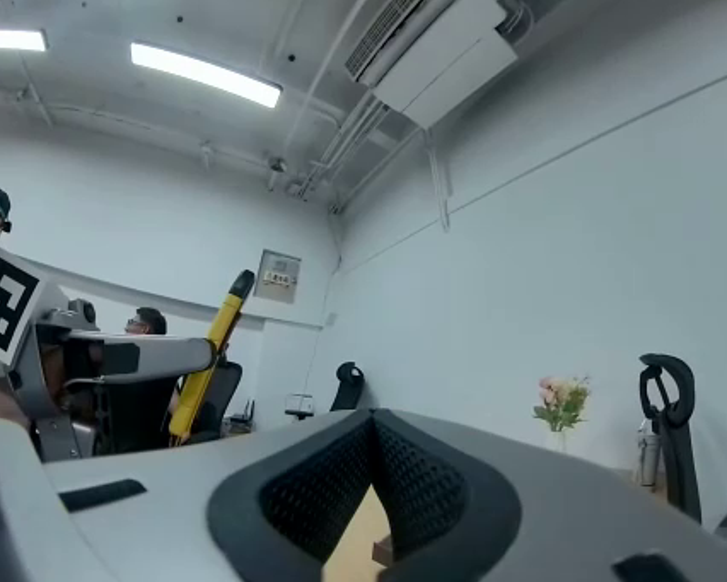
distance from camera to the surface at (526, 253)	113.1 cm
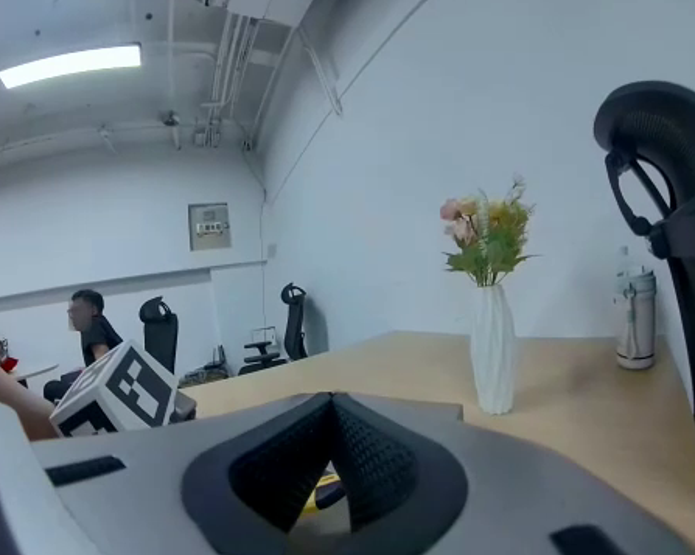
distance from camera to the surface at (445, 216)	36.5 cm
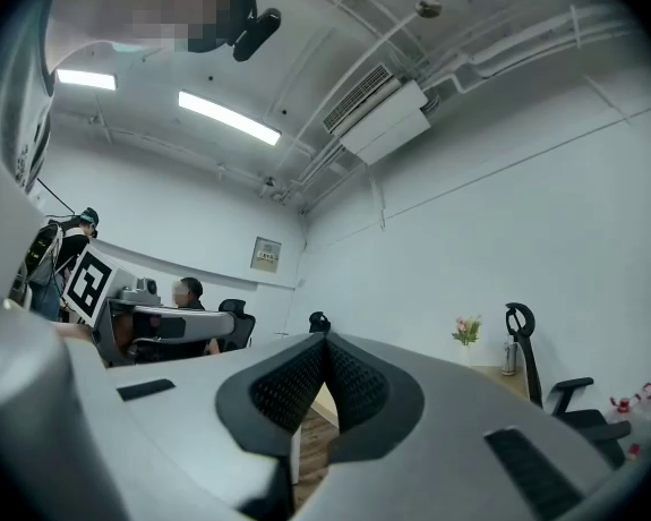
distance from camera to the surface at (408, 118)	125.5 cm
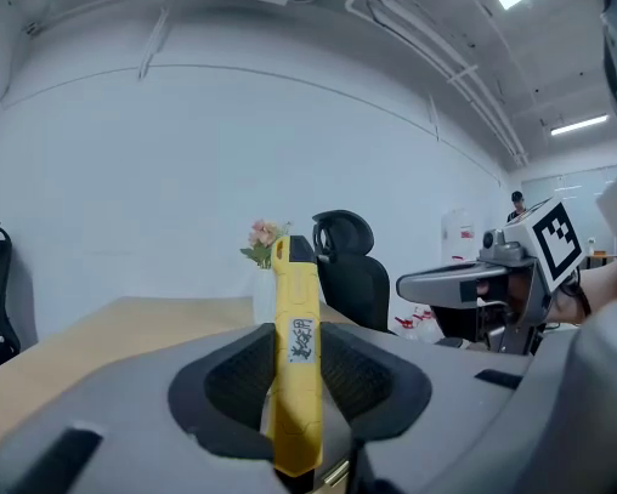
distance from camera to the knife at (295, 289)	12.3 cm
